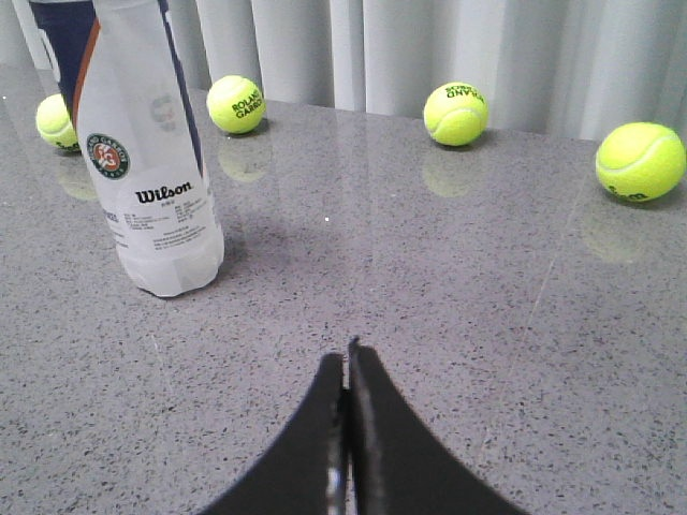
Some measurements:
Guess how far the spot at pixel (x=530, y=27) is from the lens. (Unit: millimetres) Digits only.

572

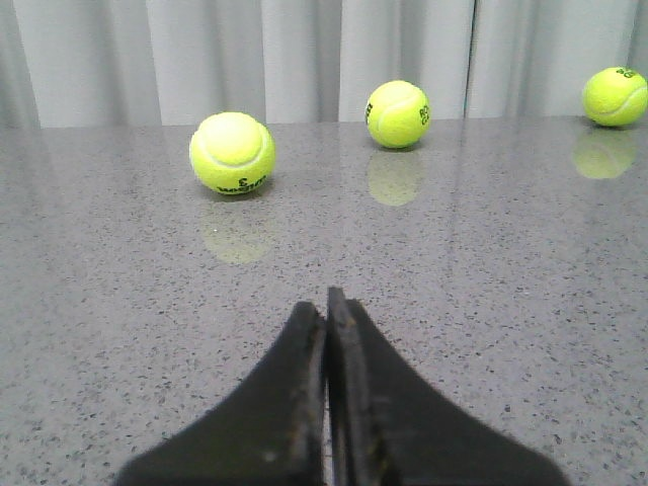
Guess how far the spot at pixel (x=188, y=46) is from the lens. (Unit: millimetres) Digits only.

622

